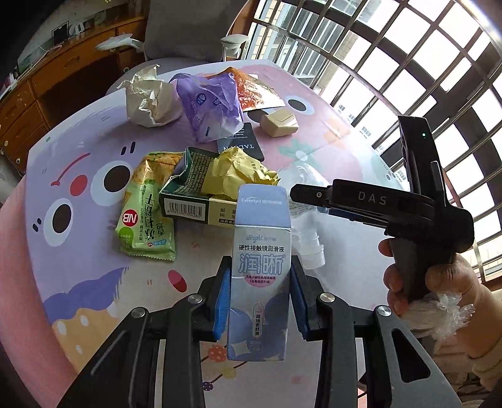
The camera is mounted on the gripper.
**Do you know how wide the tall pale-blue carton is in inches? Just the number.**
1.3

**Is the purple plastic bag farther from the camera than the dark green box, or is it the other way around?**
purple plastic bag

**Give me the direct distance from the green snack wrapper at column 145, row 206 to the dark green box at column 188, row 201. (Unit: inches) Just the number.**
2.4

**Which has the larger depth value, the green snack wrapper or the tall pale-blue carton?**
green snack wrapper

